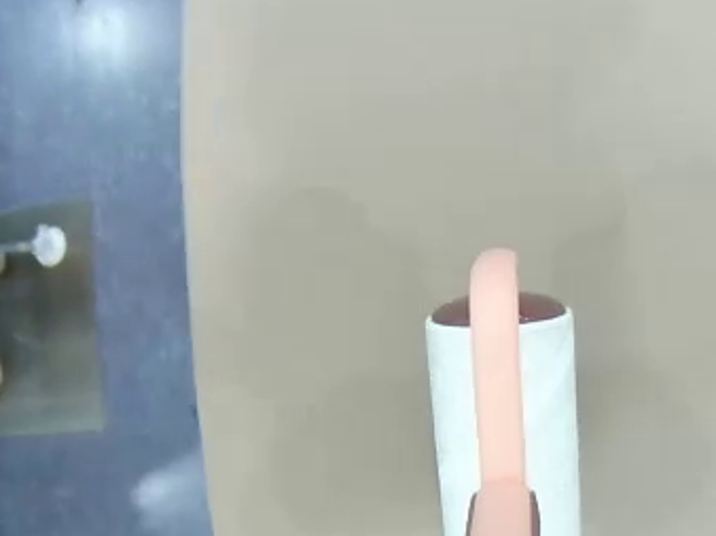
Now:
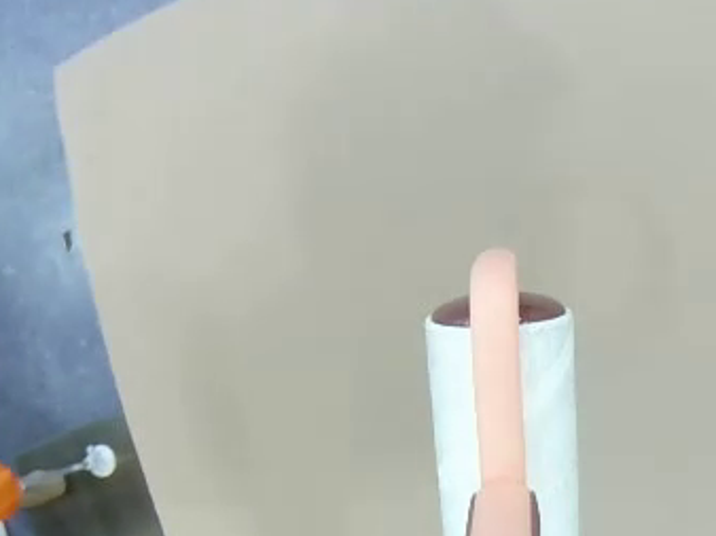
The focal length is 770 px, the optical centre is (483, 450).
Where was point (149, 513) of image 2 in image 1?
[88, 317]
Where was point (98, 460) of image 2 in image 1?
[47, 245]
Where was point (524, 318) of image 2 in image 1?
moved
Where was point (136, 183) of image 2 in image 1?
out of view
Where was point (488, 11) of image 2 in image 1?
out of view
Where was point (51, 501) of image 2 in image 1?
out of view
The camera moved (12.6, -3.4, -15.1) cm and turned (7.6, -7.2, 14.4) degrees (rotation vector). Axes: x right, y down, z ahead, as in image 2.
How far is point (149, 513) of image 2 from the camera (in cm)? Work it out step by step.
In image 1: (88, 317)
Lens distortion: too large to triangulate
Estimated depth ~ 138.7 cm
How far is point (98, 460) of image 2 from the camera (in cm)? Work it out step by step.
In image 1: (47, 245)
Lens distortion: too large to triangulate
Estimated depth ~ 136.5 cm
